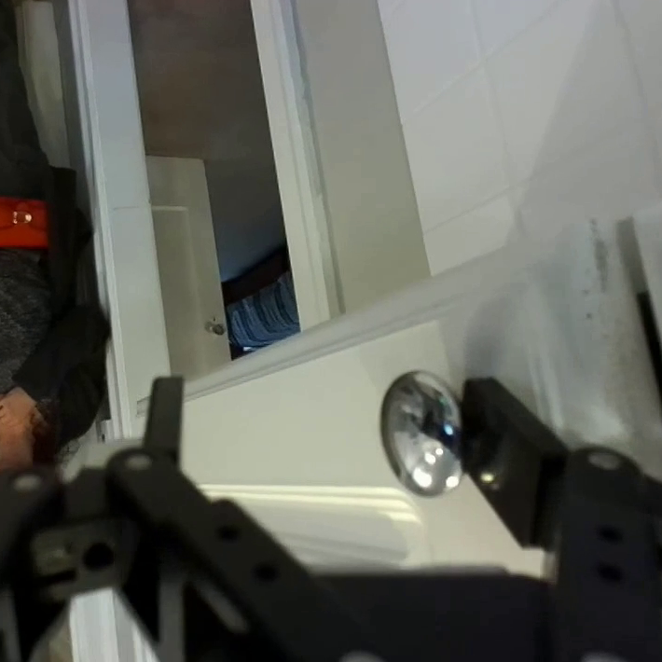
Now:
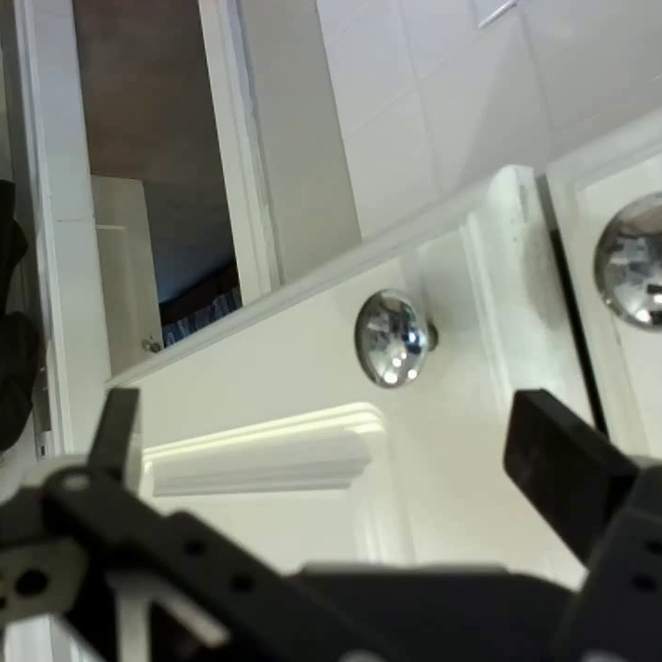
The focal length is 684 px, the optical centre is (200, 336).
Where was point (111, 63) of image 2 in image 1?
[168, 42]
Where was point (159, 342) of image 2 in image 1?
[222, 324]
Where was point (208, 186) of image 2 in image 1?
[271, 163]
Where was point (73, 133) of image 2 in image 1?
[128, 118]
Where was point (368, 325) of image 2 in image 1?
[399, 404]
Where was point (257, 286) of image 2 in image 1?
[311, 284]
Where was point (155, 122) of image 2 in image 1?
[214, 100]
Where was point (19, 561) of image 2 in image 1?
on the gripper
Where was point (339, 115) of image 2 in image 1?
[398, 97]
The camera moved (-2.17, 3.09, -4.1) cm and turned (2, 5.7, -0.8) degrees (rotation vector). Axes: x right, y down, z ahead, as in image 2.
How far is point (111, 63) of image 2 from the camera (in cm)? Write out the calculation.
In image 1: (168, 42)
Lens distortion: small
Corrected for the turn = (168, 42) rotated by (-2, -5.7, 0.8) degrees = (104, 66)
Shift in x = 104 - 111 = -7 px, too small to triangulate
Estimated depth ≈ 255.6 cm
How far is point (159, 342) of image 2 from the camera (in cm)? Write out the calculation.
In image 1: (222, 324)
Lens distortion: small
Corrected for the turn = (222, 324) rotated by (-2, -5.7, 0.8) degrees = (154, 348)
Shift in y = 348 - 342 = 6 px, too small to triangulate
Estimated depth ≈ 336.6 cm
